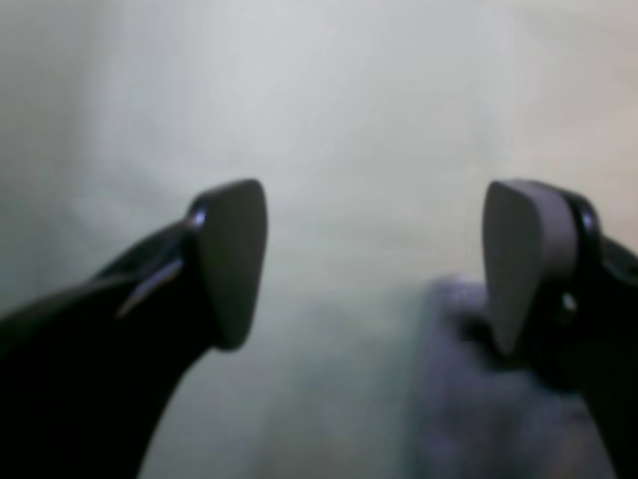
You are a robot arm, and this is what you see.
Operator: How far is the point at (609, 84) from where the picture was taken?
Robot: 26 centimeters
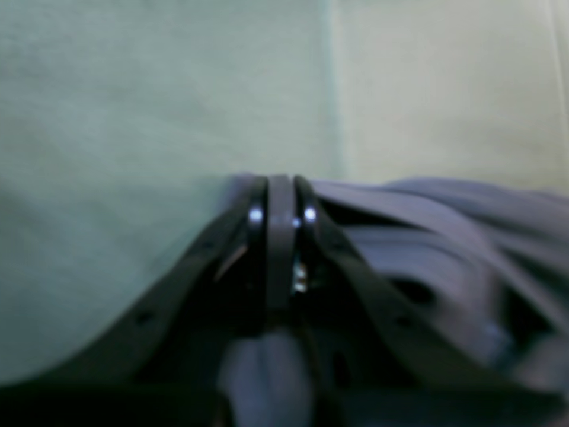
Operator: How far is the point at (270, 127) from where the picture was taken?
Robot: 13 centimeters
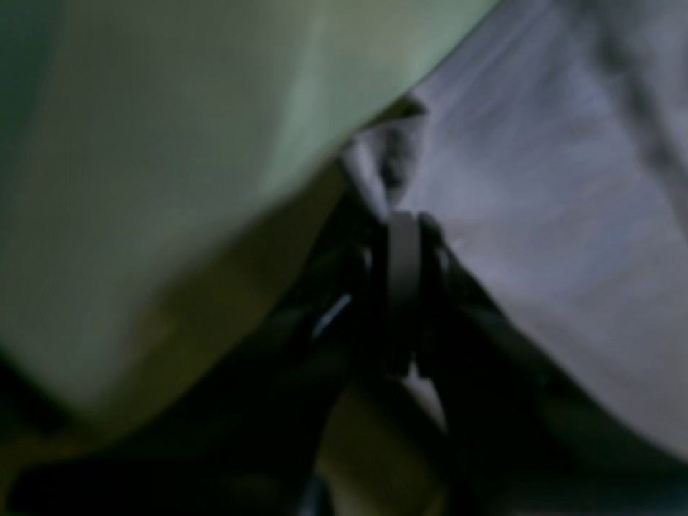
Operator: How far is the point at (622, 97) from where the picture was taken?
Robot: 21 centimeters
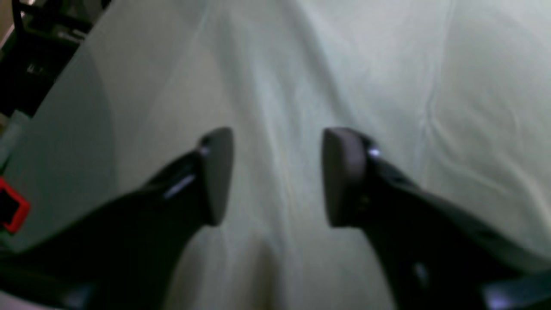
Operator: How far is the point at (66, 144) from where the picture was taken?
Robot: 21 centimeters
